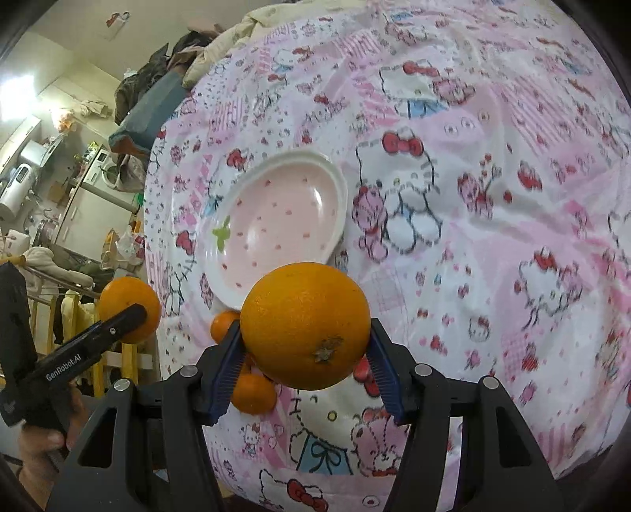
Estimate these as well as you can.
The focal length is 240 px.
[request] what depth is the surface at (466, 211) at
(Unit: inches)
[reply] approximately 6.9 in
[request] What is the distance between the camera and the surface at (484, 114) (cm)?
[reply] approximately 16.5 cm
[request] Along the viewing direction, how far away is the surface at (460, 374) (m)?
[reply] approximately 0.128 m
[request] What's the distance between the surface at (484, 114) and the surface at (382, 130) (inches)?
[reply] approximately 4.7 in
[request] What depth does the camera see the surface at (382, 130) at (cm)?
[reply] approximately 23.1 cm
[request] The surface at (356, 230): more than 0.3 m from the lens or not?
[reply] no
